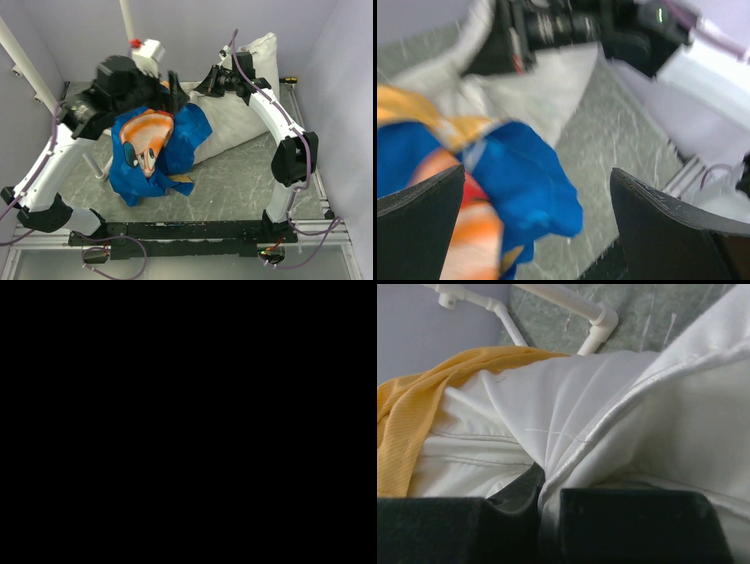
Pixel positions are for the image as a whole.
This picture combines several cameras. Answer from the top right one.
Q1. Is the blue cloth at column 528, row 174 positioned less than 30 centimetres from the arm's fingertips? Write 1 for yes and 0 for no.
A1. 1

